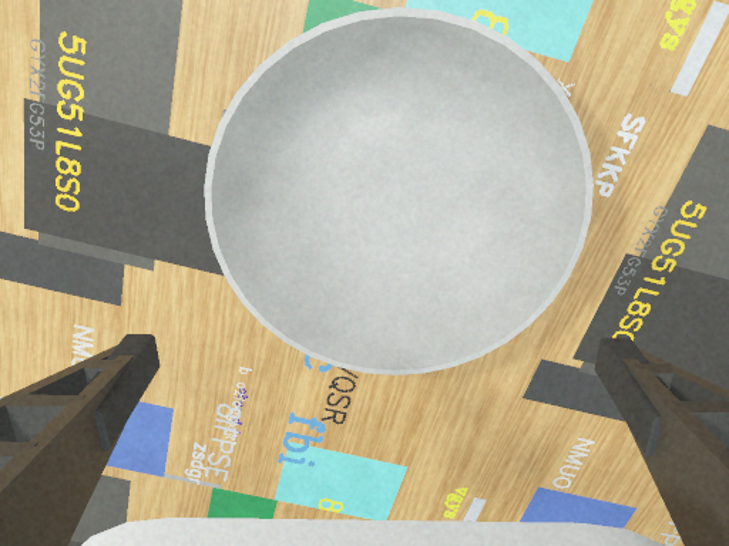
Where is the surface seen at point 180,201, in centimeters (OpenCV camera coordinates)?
(-9.8, -3.8, 30.8)

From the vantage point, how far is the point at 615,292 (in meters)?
0.326

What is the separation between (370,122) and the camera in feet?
0.929

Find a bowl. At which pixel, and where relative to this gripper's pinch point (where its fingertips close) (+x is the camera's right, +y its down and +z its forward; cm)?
(399, 191), offset (1.5, -6.2, 15.5)

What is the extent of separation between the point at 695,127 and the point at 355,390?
0.767 feet

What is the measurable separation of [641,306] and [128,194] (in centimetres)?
28.9

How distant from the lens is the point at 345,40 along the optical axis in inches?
9.25

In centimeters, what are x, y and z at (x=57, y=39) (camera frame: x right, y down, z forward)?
(-14.4, -11.0, 27.3)

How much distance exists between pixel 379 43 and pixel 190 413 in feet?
0.837

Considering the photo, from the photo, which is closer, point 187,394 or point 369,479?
point 187,394

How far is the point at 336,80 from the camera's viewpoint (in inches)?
10.30

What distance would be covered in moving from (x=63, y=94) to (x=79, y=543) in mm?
329

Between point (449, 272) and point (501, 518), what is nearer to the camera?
point (449, 272)

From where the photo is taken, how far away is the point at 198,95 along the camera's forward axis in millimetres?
283

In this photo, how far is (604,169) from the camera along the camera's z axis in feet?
0.967

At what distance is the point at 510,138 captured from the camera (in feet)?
0.890

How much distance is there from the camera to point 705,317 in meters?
0.332
